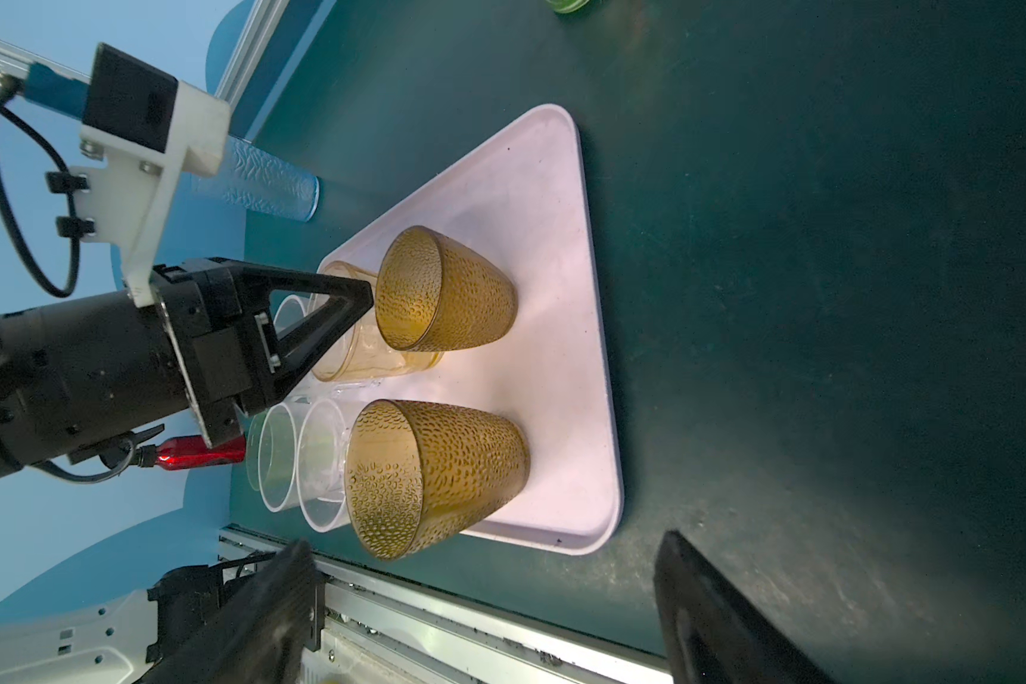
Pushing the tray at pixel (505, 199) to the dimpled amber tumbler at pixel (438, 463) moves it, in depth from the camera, closer
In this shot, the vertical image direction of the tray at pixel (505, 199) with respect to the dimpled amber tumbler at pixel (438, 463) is up.
